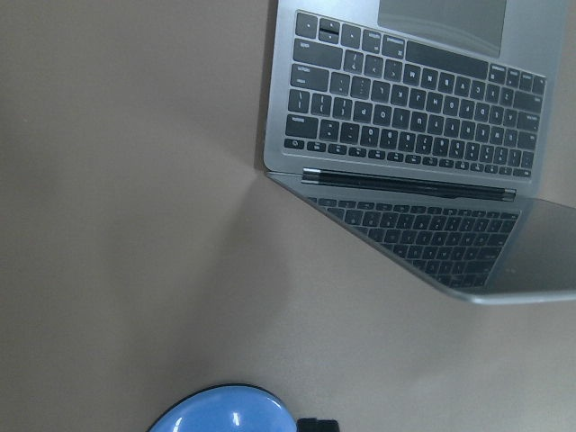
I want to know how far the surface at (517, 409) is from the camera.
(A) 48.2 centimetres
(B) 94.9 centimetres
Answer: A
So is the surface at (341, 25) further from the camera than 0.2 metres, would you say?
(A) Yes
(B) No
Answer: A
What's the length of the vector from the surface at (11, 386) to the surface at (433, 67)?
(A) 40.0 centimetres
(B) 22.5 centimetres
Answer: A
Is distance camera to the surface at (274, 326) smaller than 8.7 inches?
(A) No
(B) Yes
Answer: A
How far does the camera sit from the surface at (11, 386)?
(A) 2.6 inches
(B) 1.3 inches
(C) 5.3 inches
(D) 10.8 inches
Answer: D
